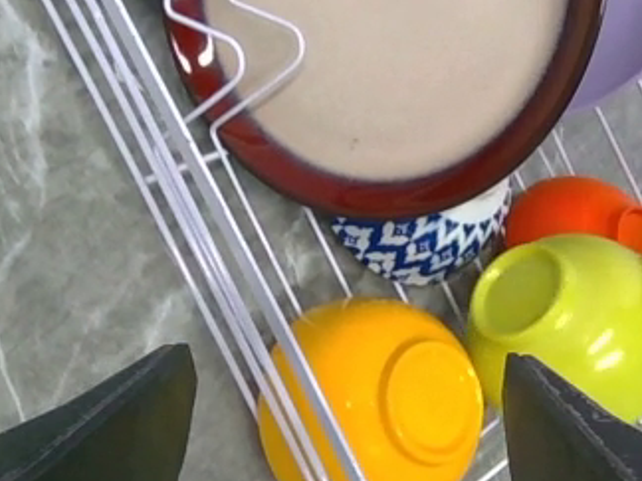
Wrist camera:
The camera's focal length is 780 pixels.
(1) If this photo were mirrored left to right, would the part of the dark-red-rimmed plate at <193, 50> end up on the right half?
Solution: yes
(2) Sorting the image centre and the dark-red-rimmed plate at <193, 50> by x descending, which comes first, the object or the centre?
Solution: the centre
